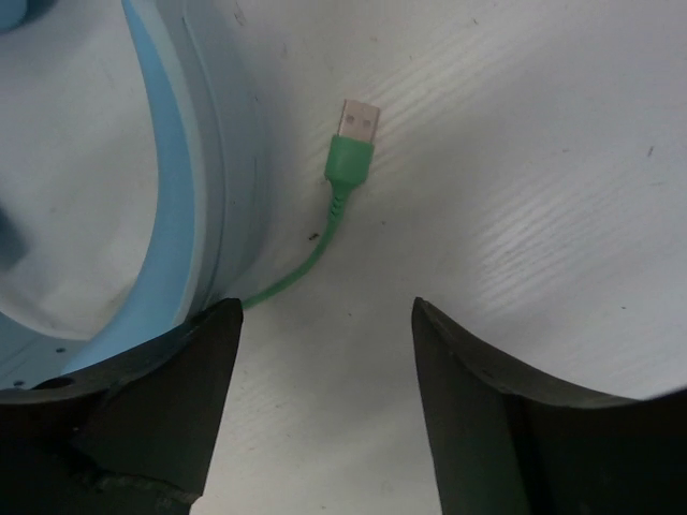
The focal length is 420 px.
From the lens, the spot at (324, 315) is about 0.177 m away.
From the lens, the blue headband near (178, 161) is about 0.115 m away.
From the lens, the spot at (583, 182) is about 0.147 m away.
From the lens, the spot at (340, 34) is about 0.147 m away.
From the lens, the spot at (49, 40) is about 0.165 m away.
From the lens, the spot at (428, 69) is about 0.146 m away.
